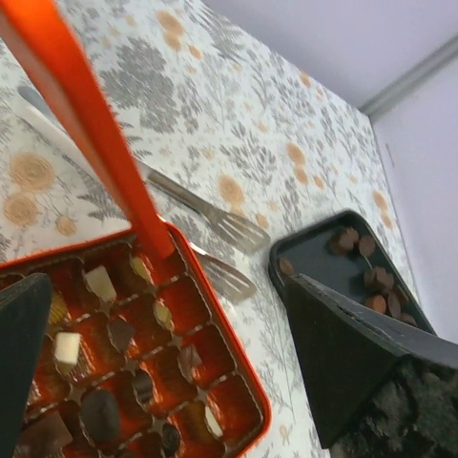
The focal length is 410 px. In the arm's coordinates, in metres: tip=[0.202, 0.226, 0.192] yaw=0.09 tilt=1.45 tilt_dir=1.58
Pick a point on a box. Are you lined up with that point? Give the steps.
Box: pixel (238, 367)
Going straight down, the gripper lands at: (24, 380)
Offset right in the picture ≈ 0.151 m
Offset up in the picture ≈ 0.017 m
Picture right, in the arm's axes = (cos(yaw), sin(yaw)) = (cos(0.09), sin(0.09)) = (0.996, 0.090)
Picture up, in the arm's axes = (-sin(yaw), cos(yaw)) = (-0.090, 0.996)
Move = offset right × picture right + offset up × picture up = 0.151 × (0.996, 0.090) + 0.017 × (-0.090, 0.996) = (0.149, 0.031) m
Goal = tip + move = (0.202, 0.226) + (0.149, 0.031) = (0.351, 0.257) m
Length of the move = √(0.149² + 0.031²) = 0.152 m
Lined up (within 0.02 m)? 0.152 ≥ 0.02, so no
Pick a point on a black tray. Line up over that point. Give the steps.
Black tray: pixel (323, 253)
Going straight down, the gripper lands at: (24, 380)
Offset right in the picture ≈ 0.358 m
Offset up in the picture ≈ 0.202 m
Picture right, in the arm's axes = (cos(yaw), sin(yaw)) = (cos(0.09), sin(0.09)) = (0.996, 0.090)
Picture up, in the arm's axes = (-sin(yaw), cos(yaw)) = (-0.090, 0.996)
Move = offset right × picture right + offset up × picture up = 0.358 × (0.996, 0.090) + 0.202 × (-0.090, 0.996) = (0.338, 0.233) m
Goal = tip + move = (0.202, 0.226) + (0.338, 0.233) = (0.540, 0.459) m
Length of the move = √(0.338² + 0.233²) = 0.411 m
Lined up before moving (within 0.02 m)? 0.411 ≥ 0.02, so no
